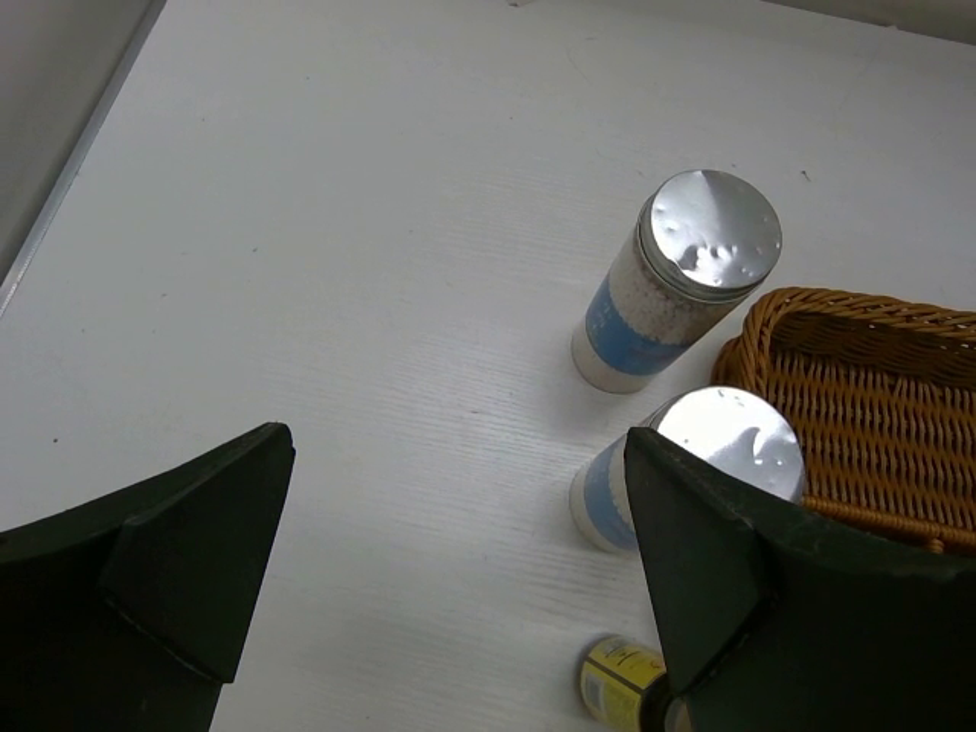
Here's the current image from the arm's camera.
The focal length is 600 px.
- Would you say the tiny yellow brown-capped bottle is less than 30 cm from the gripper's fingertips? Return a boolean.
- True
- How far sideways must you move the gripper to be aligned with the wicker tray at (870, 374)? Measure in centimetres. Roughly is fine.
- Right: 26 cm
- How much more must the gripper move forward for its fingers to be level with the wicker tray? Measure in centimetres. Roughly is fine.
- 16 cm
